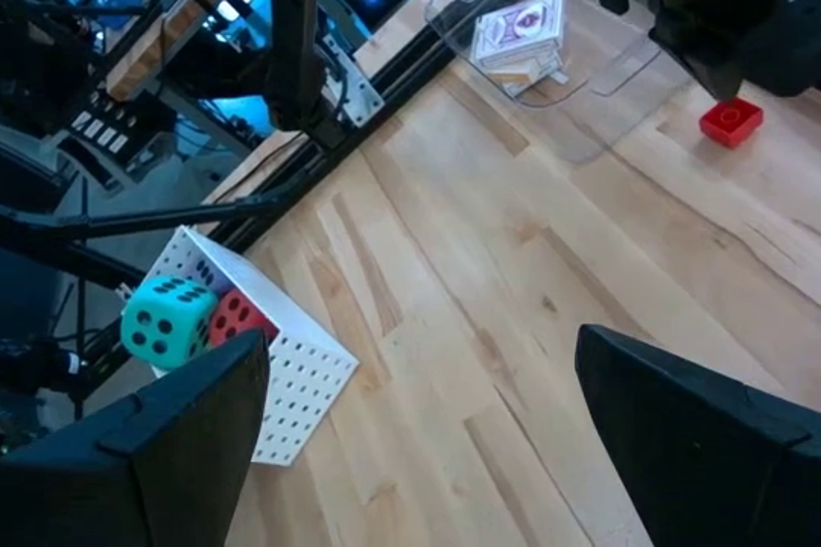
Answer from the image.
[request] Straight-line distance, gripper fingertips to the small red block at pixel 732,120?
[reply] 17.0in from the fingertips.
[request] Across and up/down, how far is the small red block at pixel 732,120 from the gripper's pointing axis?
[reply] Move the gripper 10.9in to the right and 1.2in up.
